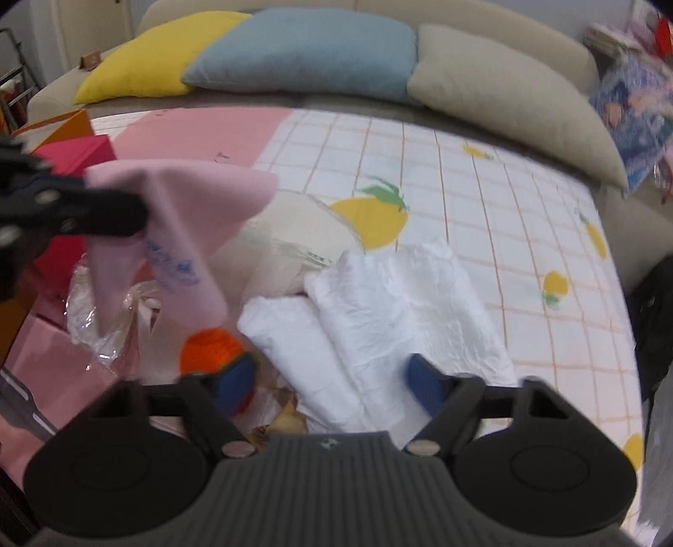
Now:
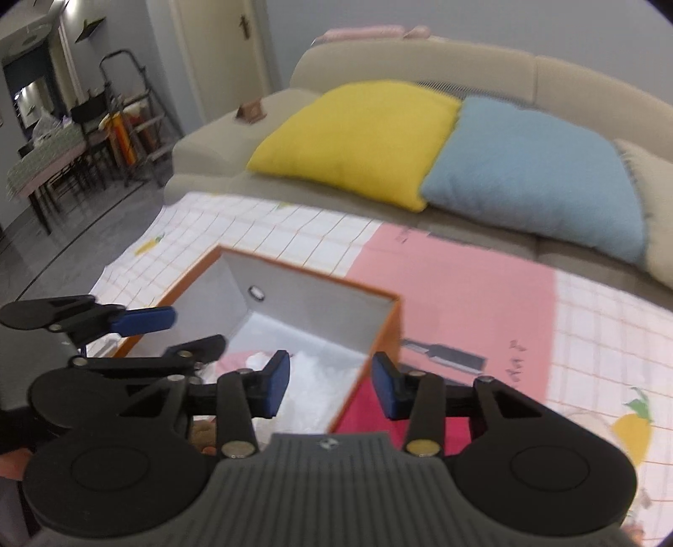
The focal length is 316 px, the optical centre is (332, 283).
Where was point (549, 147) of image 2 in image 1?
[311, 24]
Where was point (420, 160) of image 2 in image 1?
[188, 56]
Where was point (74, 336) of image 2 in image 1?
moved
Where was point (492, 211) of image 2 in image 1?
[238, 77]
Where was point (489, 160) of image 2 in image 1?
[242, 41]
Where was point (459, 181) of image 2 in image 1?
[211, 60]
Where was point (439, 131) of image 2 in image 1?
[216, 35]
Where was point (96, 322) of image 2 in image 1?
moved
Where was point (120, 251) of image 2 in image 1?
out of view
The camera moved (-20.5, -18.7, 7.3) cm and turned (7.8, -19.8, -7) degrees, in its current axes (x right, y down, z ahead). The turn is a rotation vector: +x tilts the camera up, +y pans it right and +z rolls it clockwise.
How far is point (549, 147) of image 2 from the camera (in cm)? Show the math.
In image 1: (311, 24)
Lens distortion: too large to triangulate
Depth by eye ≈ 42.8 cm
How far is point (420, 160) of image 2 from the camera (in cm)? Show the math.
In image 1: (188, 56)
Lens distortion: too large to triangulate
Depth by eye ≈ 49.6 cm
